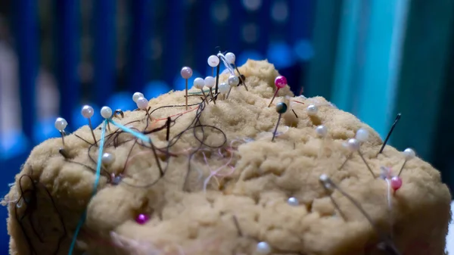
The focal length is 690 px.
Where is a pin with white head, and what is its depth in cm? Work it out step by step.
Position in the image: (186, 76)
Edges: (186, 66), (187, 109)
Span in the image = √((187 - 186)² + (109 - 66)²) = 43 px
Physical span ≈ 1.6 cm
Distance from the camera = focal length × physical span / span in the image = 690 × 1.6 / 43 = 25.7 cm
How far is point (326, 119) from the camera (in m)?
0.258
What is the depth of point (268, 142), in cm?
23.3
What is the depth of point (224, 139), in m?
0.235
